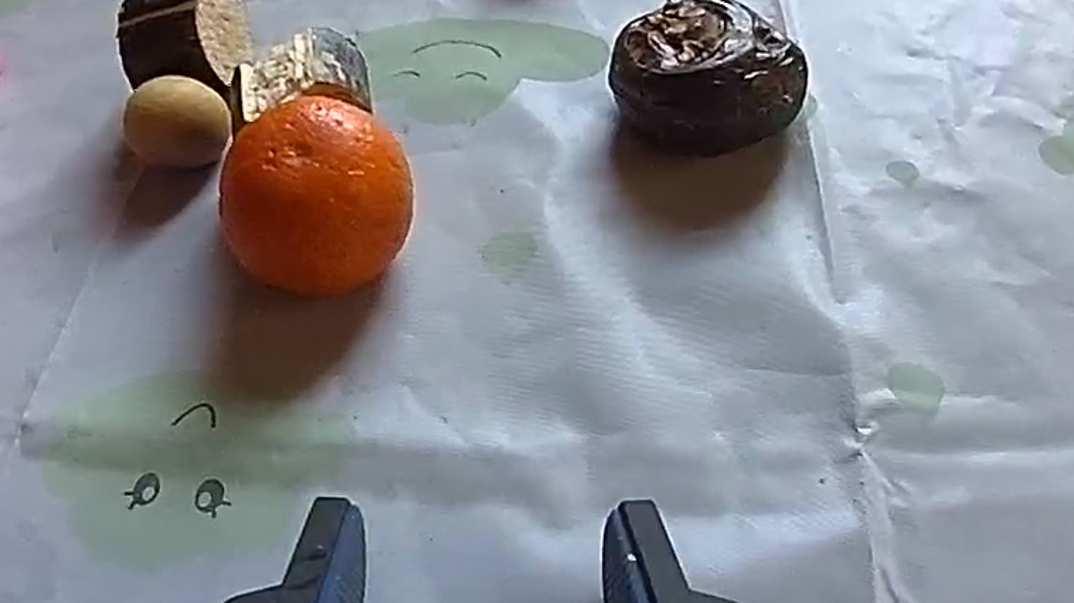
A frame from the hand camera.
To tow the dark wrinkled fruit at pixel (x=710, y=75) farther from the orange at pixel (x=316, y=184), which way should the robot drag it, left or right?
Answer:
right
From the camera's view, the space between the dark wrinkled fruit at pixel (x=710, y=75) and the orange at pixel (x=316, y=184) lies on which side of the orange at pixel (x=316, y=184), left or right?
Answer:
right
